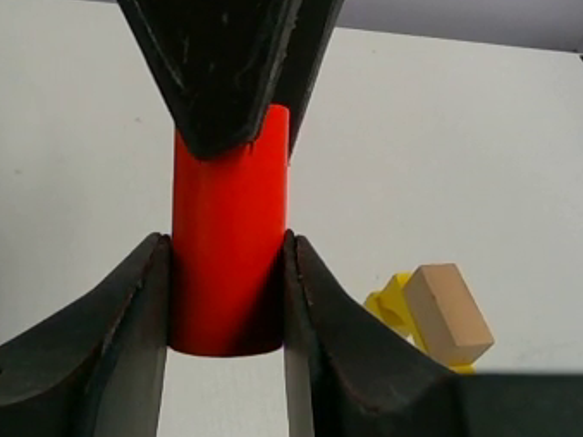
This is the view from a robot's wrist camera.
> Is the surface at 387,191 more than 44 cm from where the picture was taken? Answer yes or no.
Yes
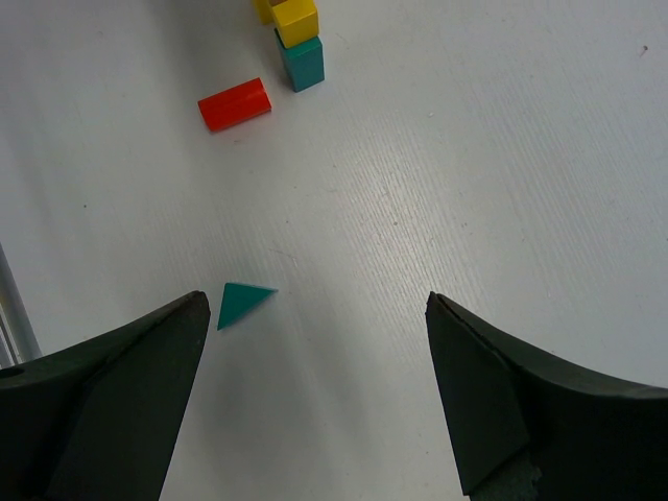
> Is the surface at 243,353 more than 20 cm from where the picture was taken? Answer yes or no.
Yes
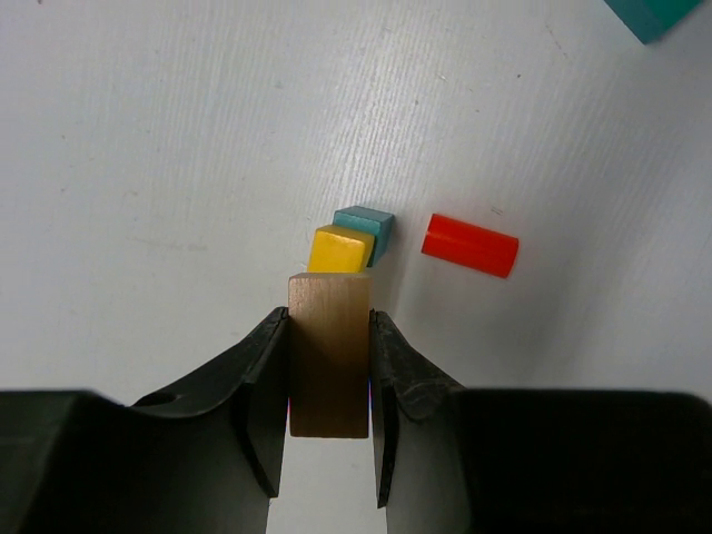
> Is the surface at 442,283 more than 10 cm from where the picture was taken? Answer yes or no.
Yes
